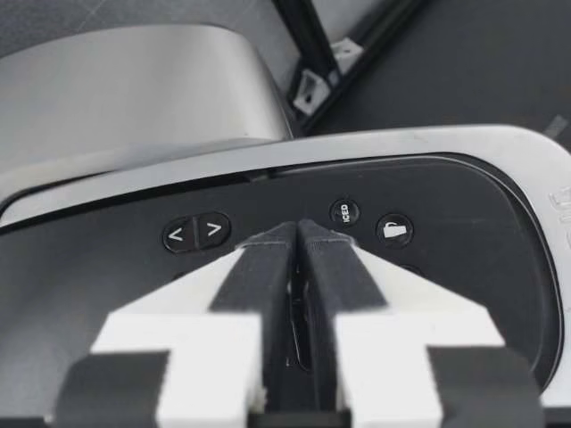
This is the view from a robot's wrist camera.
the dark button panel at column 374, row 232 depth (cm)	16.6
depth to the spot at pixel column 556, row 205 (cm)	16.8
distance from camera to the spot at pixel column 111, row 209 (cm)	18.1
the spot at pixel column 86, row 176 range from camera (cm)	19.4
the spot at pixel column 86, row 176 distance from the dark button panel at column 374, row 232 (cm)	10.0
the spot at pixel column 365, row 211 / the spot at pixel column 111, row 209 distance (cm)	8.0
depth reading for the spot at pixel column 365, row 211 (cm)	16.8
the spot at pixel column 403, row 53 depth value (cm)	49.0
